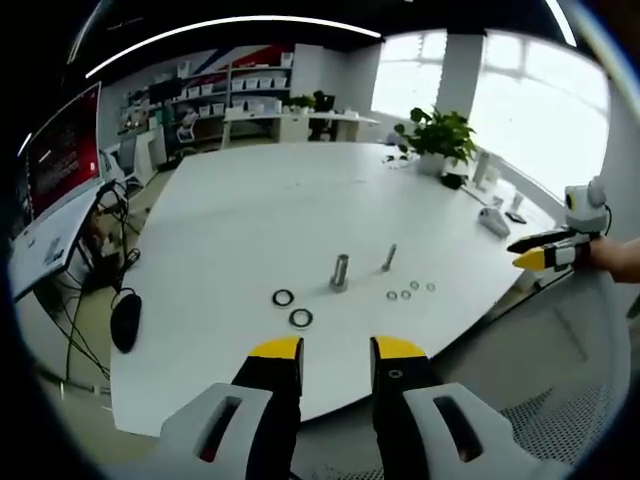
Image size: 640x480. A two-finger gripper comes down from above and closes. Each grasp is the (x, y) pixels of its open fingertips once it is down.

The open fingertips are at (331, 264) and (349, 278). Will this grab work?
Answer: Yes

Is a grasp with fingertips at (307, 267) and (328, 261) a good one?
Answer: No

